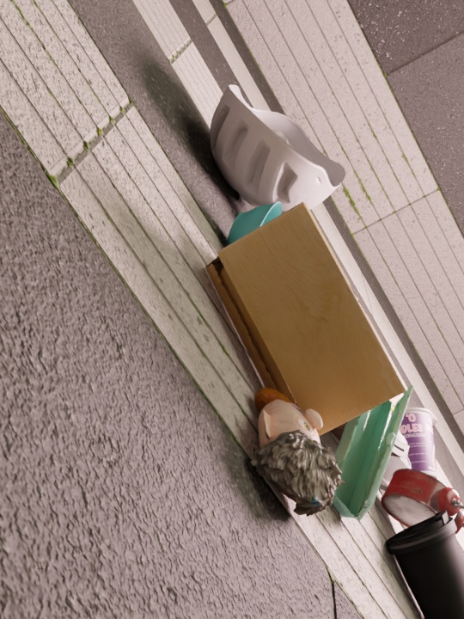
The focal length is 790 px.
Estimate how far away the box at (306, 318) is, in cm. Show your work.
Opposite edges: (251, 233), (353, 419)
Real size ≈ 25.7 cm
Size in the image = √((353 - 251)² + (419 - 233)²) = 212 px
Distance from the camera = focal length · real size / size in the image = 790 · 25.7 / 212 = 95.8 cm
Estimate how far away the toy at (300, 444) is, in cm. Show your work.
Opposite edges: (266, 387), (313, 514)
Real size ≈ 14.5 cm
Size in the image = √((313 - 266)² + (514 - 387)²) = 135 px
Distance from the camera = focal length · real size / size in the image = 790 · 14.5 / 135 = 84.9 cm
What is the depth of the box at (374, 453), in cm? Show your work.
Opposite edges: (403, 392), (358, 519)
Real size ≈ 17.6 cm
Size in the image = √((403 - 358)² + (519 - 392)²) = 135 px
Distance from the camera = focal length · real size / size in the image = 790 · 17.6 / 135 = 103.0 cm
